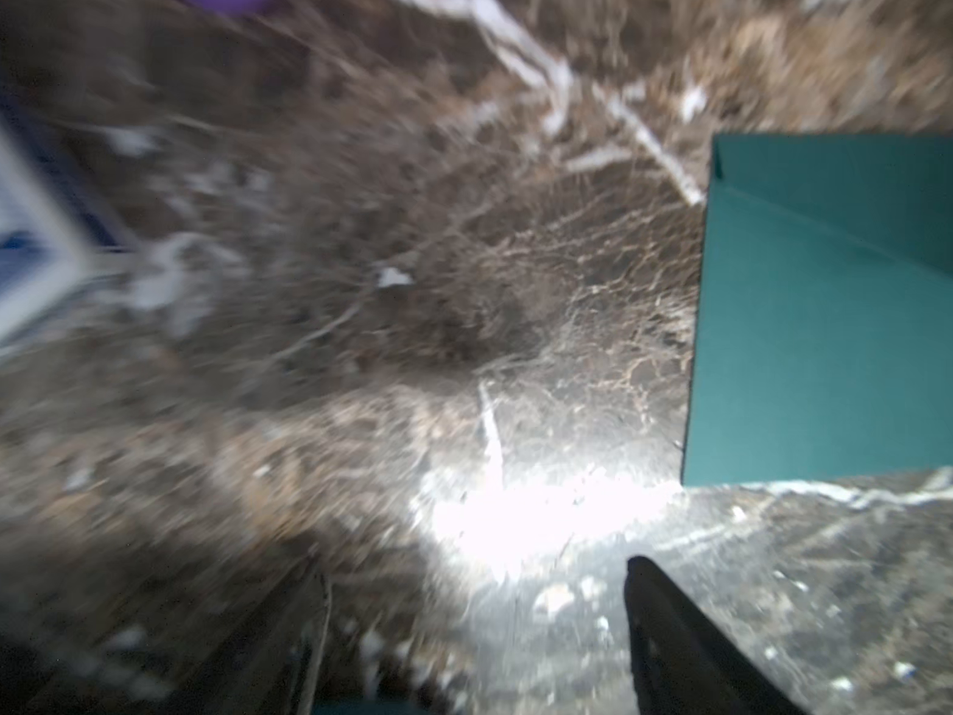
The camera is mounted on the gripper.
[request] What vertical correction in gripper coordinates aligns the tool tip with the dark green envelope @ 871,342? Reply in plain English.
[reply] The up/down move of the end effector in its own frame that lines it up with the dark green envelope @ 871,342 is 2.4 centimeters up.
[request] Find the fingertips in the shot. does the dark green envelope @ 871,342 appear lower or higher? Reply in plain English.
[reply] In the shot, the dark green envelope @ 871,342 appears higher than the fingertips.
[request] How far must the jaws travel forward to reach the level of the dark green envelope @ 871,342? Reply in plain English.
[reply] In the gripper's forward direction, the gap from the tips to the dark green envelope @ 871,342 measures 6.4 centimeters.
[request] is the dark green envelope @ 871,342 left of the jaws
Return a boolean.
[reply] False
